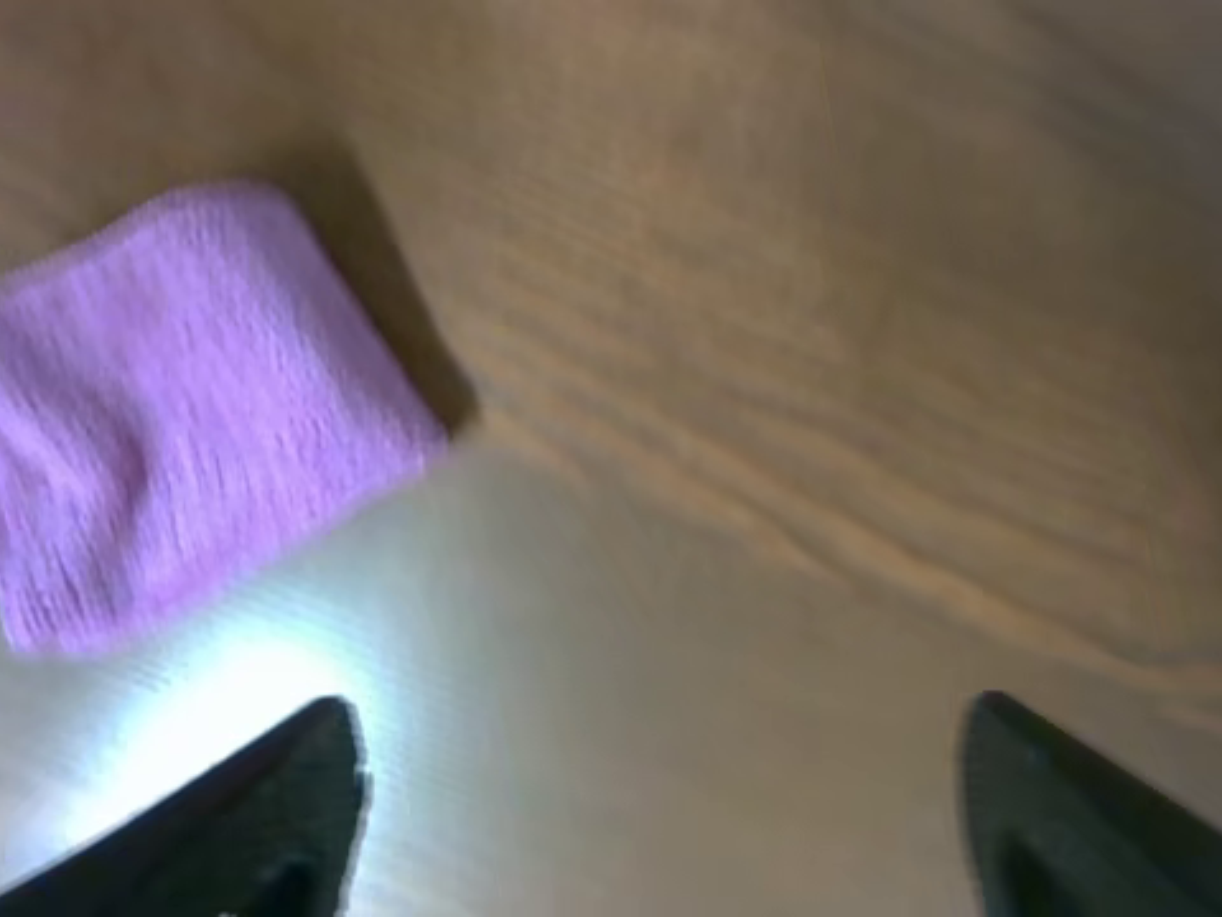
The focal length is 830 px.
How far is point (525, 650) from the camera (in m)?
0.311
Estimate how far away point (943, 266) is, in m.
0.318
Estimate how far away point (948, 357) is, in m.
0.320
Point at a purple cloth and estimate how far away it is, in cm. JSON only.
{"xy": [156, 408], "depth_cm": 26.0}
